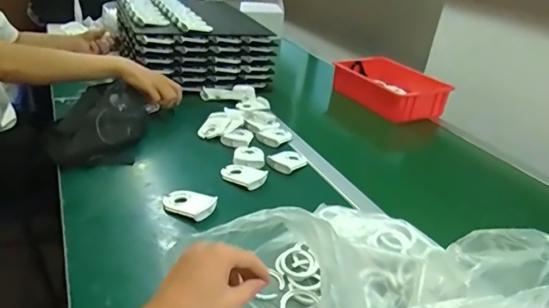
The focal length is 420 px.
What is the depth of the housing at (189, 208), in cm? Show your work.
Edges: (162, 199), (214, 210)
Physical span ≈ 8.5 cm
Span in pixels = √((214 - 162)² + (210 - 199)²) = 53 px
Depth = focal length · physical span / span in pixels = 420 · 8.5 / 53 = 67.4 cm
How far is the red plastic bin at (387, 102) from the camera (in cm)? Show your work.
Edges: (333, 64), (443, 112)
Physical span ≈ 34.3 cm
Span in pixels = √((443 - 333)² + (112 - 64)²) = 120 px
Depth = focal length · physical span / span in pixels = 420 · 34.3 / 120 = 120.0 cm
